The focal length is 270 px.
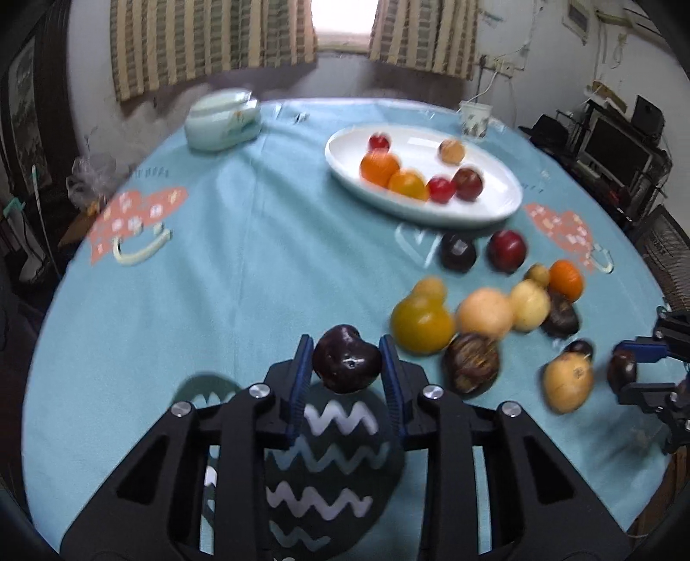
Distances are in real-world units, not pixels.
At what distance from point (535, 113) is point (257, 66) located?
141.0cm

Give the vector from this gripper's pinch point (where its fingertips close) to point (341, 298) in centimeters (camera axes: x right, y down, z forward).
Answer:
(-0.2, -1.7, 6.2)

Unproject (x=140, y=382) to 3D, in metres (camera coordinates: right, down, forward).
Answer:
(-0.139, 0.074, 0.129)

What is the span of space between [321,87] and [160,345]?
43.84 inches

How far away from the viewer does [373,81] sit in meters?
0.90

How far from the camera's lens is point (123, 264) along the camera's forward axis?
192 mm

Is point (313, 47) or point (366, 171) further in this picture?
point (313, 47)

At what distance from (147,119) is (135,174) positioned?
3.005 feet

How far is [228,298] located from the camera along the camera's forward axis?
0.18 meters

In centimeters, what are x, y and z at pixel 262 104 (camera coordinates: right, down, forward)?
(-20.6, -42.3, 54.4)

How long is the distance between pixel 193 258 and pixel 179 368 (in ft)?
0.33

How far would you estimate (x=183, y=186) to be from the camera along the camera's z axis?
0.28m

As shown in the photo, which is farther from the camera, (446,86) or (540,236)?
(446,86)

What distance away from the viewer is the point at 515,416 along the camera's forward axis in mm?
56

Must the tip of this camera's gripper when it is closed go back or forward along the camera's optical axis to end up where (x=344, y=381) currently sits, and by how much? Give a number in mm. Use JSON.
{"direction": "back", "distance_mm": 25}

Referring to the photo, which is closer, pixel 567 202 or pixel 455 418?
pixel 455 418

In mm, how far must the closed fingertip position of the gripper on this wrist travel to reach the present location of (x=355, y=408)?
45

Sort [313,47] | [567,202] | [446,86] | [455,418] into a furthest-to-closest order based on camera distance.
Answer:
[446,86] > [313,47] > [567,202] > [455,418]

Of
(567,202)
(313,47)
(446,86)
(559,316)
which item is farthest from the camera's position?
(446,86)

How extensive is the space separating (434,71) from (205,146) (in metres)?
0.88

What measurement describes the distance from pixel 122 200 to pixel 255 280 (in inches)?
10.38

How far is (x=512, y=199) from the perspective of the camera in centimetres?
26.7

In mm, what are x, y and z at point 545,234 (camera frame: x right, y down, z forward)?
(258, -51, 268)

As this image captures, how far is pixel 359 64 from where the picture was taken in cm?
83.9

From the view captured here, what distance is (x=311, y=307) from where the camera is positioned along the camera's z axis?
0.19 meters

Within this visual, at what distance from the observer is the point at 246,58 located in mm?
639

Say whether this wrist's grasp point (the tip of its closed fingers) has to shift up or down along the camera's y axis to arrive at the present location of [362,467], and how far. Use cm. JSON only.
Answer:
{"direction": "down", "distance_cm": 6.9}
